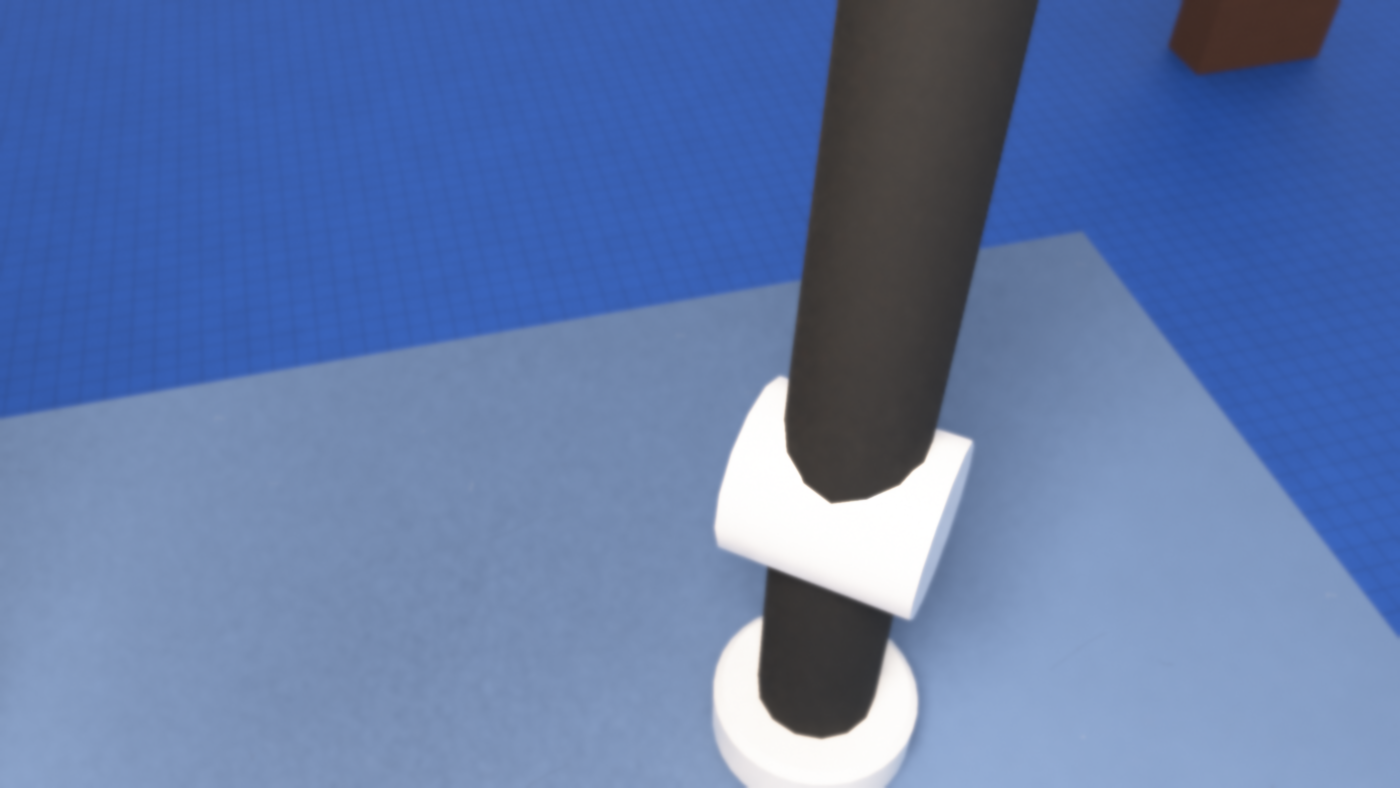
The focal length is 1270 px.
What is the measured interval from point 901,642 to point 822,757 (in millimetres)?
105

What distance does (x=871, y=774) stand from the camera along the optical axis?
582 millimetres

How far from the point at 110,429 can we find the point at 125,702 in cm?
19.6

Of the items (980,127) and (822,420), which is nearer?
(980,127)

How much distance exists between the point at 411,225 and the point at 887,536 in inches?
71.27

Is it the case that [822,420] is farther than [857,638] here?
No

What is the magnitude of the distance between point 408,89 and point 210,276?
1.982ft

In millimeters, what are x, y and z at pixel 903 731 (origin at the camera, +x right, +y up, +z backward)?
(95, -158, -593)

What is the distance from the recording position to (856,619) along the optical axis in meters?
0.521

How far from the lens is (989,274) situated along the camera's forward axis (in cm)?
87.7

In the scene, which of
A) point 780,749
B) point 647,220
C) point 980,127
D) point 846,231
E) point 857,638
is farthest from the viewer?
point 647,220

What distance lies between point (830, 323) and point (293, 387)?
0.472m

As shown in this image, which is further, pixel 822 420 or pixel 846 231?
pixel 822 420

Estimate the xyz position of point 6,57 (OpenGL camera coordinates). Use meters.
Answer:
(-1.367, 0.663, -2.500)

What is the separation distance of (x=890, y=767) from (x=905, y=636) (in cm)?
9.2

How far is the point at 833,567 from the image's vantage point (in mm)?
479

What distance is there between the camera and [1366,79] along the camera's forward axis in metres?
2.531

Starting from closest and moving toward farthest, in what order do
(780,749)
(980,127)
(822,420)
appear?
(980,127)
(822,420)
(780,749)

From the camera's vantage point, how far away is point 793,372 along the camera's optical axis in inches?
18.07

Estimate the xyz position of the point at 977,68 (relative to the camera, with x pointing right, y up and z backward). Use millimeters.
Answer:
(78, 91, -354)

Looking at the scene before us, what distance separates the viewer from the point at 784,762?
0.580 metres

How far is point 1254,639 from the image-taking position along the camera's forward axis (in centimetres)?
67.2

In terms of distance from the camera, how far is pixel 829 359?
432mm
